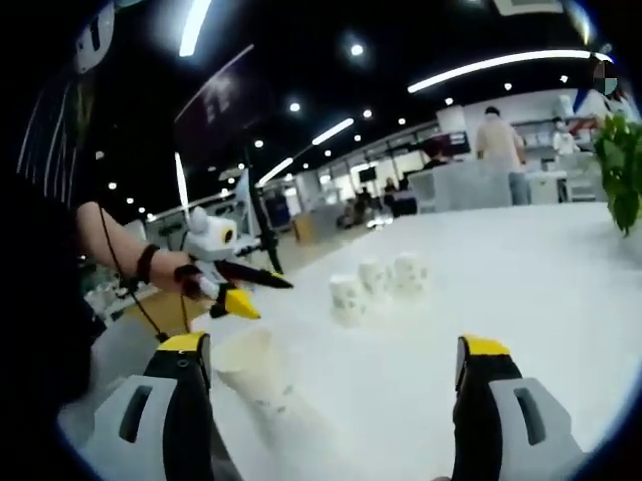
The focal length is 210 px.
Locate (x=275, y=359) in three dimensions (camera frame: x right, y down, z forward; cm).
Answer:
(-5.3, 10.8, 17.2)

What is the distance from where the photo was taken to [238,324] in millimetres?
449

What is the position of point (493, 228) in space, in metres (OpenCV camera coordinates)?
(0.543, -0.050, 0.568)

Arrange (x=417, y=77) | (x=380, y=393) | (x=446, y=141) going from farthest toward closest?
(x=417, y=77), (x=446, y=141), (x=380, y=393)

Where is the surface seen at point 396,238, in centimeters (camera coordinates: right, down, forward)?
(25.5, -1.9, 81.5)

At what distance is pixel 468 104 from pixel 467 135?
90.80 inches

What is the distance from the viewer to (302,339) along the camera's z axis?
0.338 m

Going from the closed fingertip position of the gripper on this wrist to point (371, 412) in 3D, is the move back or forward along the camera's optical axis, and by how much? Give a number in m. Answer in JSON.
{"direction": "forward", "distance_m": 0.038}

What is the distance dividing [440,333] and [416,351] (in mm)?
47

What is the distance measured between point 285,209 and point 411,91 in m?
4.046

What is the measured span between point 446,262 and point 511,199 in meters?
0.712

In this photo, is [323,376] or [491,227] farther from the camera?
[491,227]

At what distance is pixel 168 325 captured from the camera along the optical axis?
1393mm

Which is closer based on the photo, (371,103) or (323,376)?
(323,376)

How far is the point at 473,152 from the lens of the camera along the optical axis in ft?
7.615

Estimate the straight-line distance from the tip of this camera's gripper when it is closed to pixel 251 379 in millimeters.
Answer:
105

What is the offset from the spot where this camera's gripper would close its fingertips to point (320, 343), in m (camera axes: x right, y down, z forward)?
(-0.030, 0.104, 0.187)

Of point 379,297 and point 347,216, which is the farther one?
point 347,216

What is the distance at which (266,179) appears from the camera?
5183 millimetres

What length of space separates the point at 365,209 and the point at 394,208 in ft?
2.994

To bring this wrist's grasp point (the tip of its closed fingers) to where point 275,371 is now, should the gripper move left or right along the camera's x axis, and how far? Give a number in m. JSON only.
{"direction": "left", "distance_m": 0.064}

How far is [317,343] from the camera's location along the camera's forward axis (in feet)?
1.040

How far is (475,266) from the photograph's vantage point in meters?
0.392

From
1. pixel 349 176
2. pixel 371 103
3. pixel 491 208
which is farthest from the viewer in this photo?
pixel 349 176

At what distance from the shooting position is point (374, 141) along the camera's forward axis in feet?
16.694

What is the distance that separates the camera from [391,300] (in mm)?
386

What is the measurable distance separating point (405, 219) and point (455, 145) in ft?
7.063
